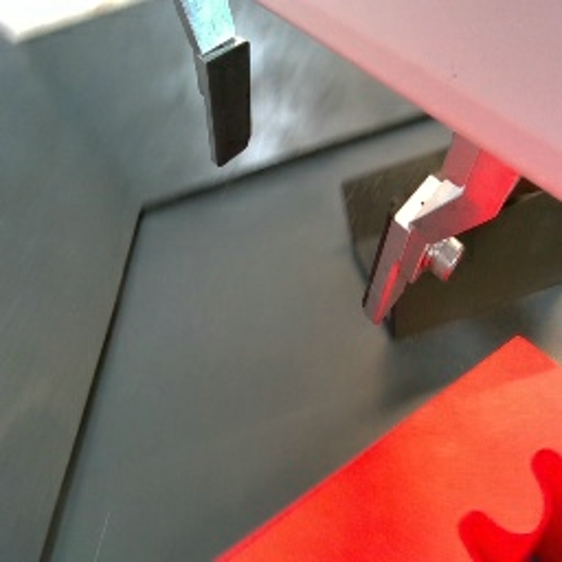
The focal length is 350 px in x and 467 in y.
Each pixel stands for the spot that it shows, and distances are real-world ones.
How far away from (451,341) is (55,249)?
0.996ft

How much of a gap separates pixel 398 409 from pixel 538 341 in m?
0.09

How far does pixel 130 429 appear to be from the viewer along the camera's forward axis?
0.22 meters

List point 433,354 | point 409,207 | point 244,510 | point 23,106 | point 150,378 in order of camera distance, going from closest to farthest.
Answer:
1. point 409,207
2. point 244,510
3. point 433,354
4. point 150,378
5. point 23,106

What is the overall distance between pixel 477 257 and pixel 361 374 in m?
0.09

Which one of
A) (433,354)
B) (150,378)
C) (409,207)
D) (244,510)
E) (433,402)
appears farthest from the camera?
(150,378)

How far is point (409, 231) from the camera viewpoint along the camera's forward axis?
106mm

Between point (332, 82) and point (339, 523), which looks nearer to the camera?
point (339, 523)

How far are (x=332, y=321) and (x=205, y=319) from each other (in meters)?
0.10

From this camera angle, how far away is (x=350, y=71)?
0.40 m

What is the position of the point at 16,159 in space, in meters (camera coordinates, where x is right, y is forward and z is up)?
(-0.232, 0.305, 0.084)

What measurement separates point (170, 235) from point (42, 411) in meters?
0.18

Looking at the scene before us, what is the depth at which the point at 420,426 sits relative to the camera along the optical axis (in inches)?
5.15

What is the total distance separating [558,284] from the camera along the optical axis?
0.22 m

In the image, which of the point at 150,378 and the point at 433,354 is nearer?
the point at 433,354

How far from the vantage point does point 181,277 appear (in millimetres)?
311

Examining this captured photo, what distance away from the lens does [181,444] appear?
0.677 feet

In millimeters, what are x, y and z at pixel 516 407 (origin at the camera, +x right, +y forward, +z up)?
(91, 128, -35)

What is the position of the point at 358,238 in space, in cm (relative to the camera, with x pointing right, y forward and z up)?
(6.8, 27.7, 2.7)

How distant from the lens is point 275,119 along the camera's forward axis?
39.7 cm

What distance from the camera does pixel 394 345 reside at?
8.61 inches

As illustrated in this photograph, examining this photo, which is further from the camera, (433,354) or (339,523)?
(433,354)

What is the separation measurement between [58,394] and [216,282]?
0.426ft
